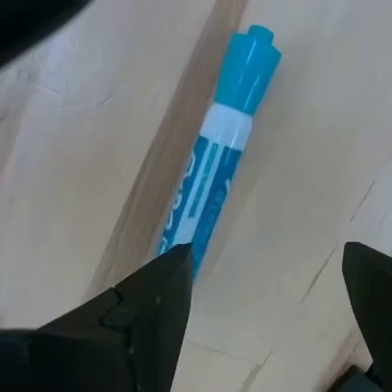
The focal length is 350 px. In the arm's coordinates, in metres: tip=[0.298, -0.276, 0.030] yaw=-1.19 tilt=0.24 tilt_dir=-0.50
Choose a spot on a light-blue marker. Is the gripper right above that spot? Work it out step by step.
Light-blue marker: pixel (215, 163)
Spot straight below the gripper: (246, 226)
Offset right in the image ≈ -0.014 m
Offset up in the image ≈ 0.028 m
Image right, in the arm's axes = (cos(yaw), sin(yaw)) = (cos(-1.19), sin(-1.19)) = (0.372, -0.928)
Image up, in the arm's axes = (-sin(yaw), cos(yaw)) = (0.928, 0.372)
Move = offset right × image right + offset up × image up = -0.014 × (0.372, -0.928) + 0.028 × (0.928, 0.372) = (0.021, 0.023) m
Target = tip + move = (0.298, -0.276) + (0.021, 0.023) = (0.319, -0.253) m
Distance to move = √(0.021² + 0.023²) = 0.031 m
Lined up (within 0.02 m)? 0.031 ≥ 0.02, so no
